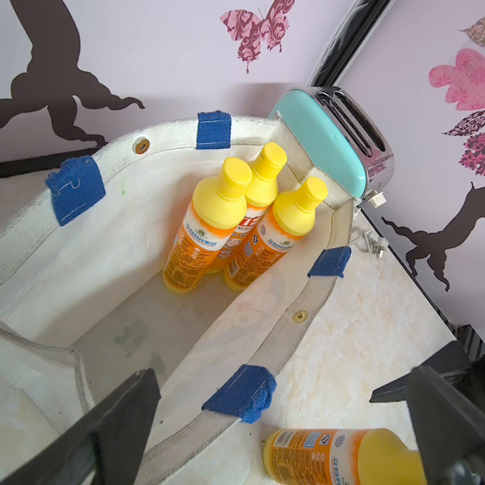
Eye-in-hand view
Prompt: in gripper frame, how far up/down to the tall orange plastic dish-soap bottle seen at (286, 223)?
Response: Down: 4.0 cm

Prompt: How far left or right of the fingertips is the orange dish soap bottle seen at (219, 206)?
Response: Left: 5.8 cm

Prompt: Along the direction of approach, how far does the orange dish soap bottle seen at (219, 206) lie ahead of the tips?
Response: About 18.0 cm

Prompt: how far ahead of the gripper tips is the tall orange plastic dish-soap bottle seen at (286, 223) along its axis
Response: About 21.4 cm

